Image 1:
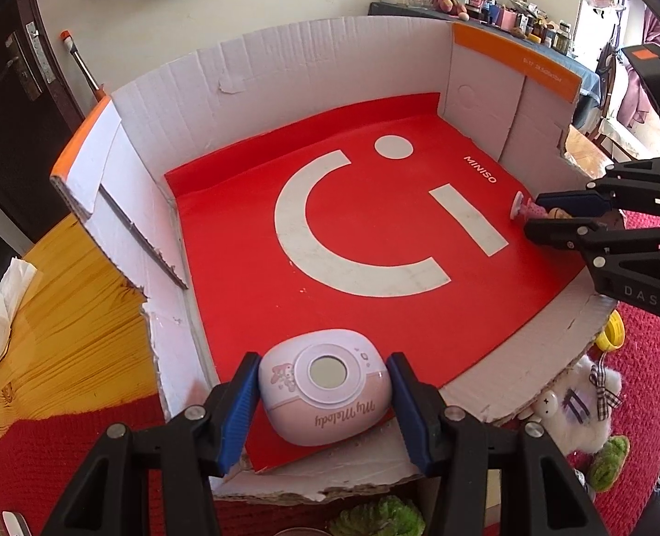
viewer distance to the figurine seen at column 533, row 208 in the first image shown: 153 millimeters
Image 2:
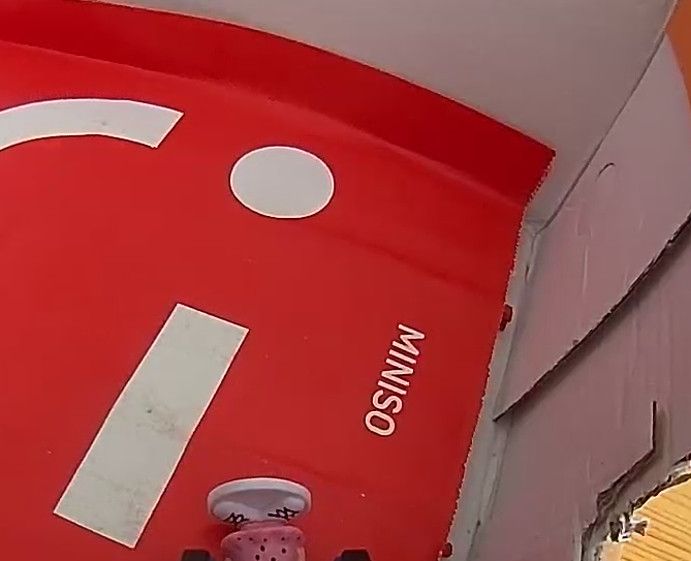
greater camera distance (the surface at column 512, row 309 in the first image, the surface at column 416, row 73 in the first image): the surface at column 416, row 73 in the first image
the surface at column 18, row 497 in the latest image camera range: 120 millimeters
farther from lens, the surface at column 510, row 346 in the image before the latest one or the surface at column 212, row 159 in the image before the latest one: the surface at column 212, row 159 in the image before the latest one
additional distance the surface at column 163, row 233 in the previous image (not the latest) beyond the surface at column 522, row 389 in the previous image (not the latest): 69 millimeters
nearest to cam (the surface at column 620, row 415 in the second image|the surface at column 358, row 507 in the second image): the surface at column 620, row 415 in the second image
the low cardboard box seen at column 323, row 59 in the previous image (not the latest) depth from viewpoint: 168 millimeters
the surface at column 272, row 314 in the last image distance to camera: 167 millimeters
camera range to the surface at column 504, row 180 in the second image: 208 millimeters
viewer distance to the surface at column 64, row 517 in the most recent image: 120 millimeters
